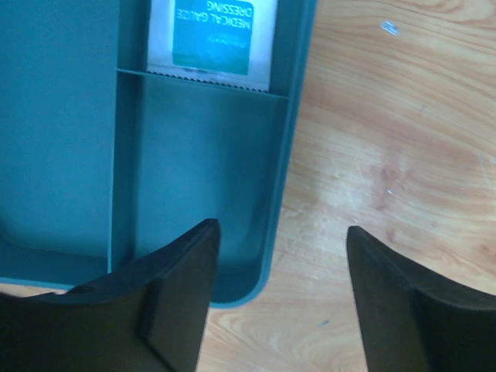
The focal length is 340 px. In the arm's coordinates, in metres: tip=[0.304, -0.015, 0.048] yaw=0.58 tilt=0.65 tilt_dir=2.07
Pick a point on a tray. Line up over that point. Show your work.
Tray: at (63, 187)
Spot straight below the gripper: (280, 224)
Offset right in the image ≈ -0.115 m
Offset up in the image ≈ 0.011 m
Image right, in the arm's axes = (cos(yaw), sin(yaw)) = (cos(0.58), sin(0.58)) = (0.836, 0.548)
Image up, in the arm's axes = (-sin(yaw), cos(yaw)) = (-0.548, 0.836)
Move = offset right · image right + offset up · image up = -0.115 · (0.836, 0.548) + 0.011 · (-0.548, 0.836) = (-0.102, -0.054) m
New position = tip + move = (0.304, -0.015) + (-0.102, -0.054) = (0.202, -0.069) m
Length of the move = √((-0.102)² + (-0.054)²) = 0.115 m
Lined up already (within 0.02 m)? 0.115 ≥ 0.02, so no
